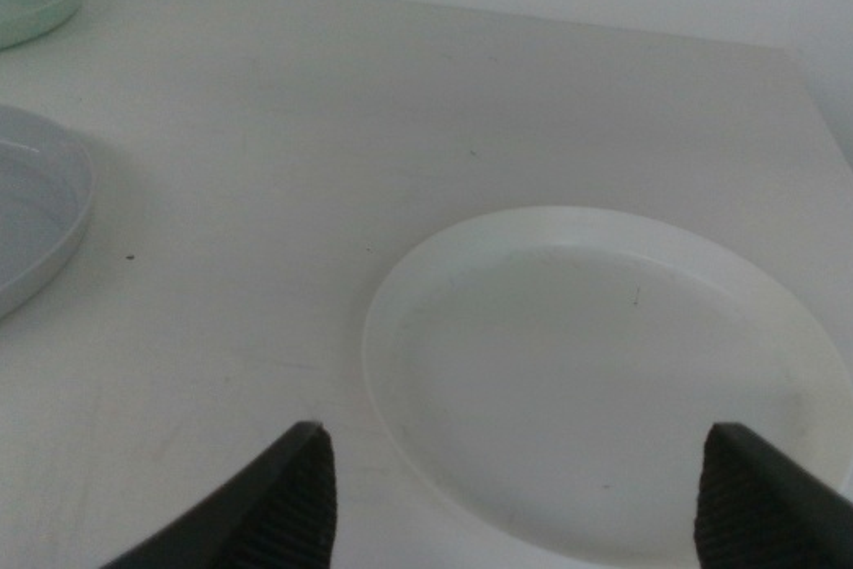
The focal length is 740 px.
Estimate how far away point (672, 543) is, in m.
0.24
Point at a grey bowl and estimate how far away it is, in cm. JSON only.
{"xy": [2, 210], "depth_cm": 34.5}
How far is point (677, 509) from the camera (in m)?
0.26
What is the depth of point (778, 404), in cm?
29.6
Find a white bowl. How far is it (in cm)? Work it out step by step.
Pixel: (615, 373)
Endpoints: (369, 307), (850, 467)
Apparent size = sqrt((850 - 369)^2 + (467 - 307)^2) = 507 px
Actual size ≈ 18.9 cm
Depth = focal length * actual size / apparent size = 740 * 18.9 / 507 = 27.6 cm
